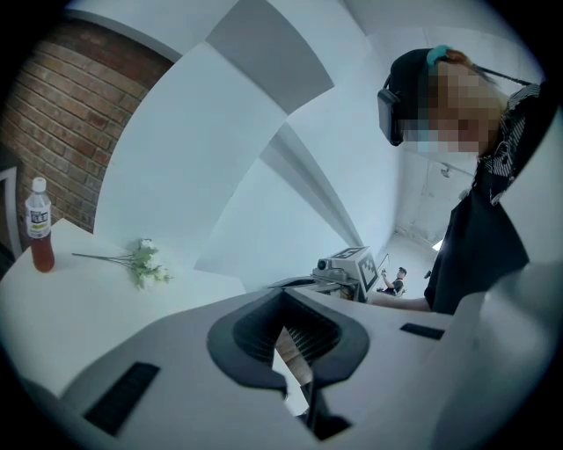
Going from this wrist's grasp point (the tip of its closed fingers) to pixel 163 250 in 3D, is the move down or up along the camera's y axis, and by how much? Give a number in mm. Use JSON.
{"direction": "down", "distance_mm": 39}

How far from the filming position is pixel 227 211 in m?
0.65

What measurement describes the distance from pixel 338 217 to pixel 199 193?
1.22 m

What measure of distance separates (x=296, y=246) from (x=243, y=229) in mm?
527

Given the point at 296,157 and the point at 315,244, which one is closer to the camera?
the point at 296,157

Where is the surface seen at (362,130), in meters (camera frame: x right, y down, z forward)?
(0.601, -0.706, 0.780)

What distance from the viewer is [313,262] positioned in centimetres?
140.3

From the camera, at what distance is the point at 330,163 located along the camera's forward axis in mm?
728

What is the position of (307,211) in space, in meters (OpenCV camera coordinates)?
(0.191, -0.102, 0.991)

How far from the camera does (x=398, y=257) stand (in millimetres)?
3152

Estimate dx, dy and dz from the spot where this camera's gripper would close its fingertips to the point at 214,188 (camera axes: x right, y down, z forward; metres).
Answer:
(-0.236, -0.176, 0.301)

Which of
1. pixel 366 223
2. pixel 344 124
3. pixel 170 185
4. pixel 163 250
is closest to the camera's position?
pixel 170 185

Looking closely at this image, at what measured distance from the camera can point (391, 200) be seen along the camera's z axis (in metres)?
1.83

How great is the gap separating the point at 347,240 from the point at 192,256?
1706 millimetres

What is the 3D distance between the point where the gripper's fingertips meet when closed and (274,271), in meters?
1.05

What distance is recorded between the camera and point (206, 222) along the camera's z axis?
17.52 inches

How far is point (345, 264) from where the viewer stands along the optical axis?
0.647 ft

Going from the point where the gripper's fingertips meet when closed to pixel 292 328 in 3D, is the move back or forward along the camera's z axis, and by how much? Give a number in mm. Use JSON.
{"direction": "back", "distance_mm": 22}

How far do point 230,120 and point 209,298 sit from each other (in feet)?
2.01

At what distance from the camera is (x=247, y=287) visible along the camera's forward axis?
3.334 ft

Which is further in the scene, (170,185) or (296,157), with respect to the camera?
(296,157)

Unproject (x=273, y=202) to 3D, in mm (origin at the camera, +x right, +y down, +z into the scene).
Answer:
(-54, -134, 788)

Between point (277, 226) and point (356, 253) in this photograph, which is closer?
point (356, 253)

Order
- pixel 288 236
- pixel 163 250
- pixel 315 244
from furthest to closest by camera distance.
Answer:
pixel 315 244, pixel 288 236, pixel 163 250

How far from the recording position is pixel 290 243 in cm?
105.6

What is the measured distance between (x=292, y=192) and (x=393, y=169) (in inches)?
65.56

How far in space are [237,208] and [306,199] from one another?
488mm
